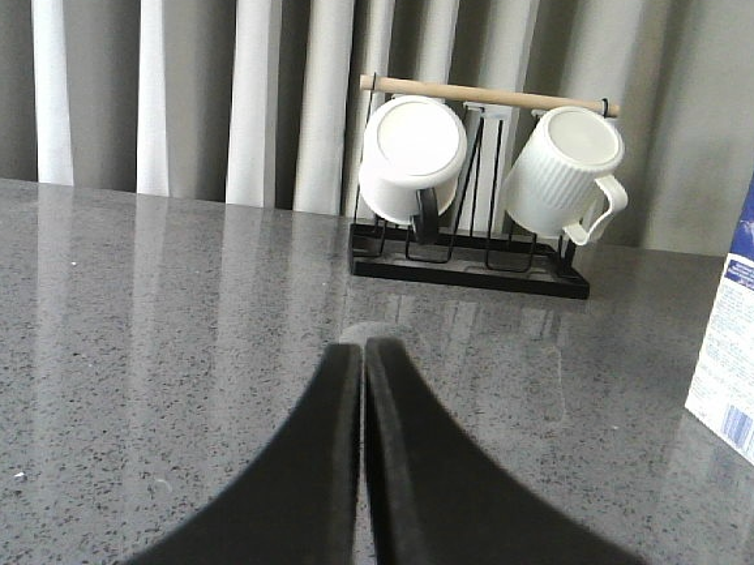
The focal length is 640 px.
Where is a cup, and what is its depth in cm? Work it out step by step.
Position in the image: (573, 153)
Opposite edges: (540, 234), (607, 122)
Apparent span = √((607 - 540)² + (234 - 122)²) = 131 px
True span ≈ 11.5 cm
Distance from the camera = focal length × true span / apparent span = 640 × 11.5 / 131 = 56.2 cm
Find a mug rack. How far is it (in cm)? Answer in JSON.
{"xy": [476, 259], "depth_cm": 66.6}
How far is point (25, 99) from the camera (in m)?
0.79
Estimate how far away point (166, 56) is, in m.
0.72
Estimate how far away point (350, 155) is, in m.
0.77
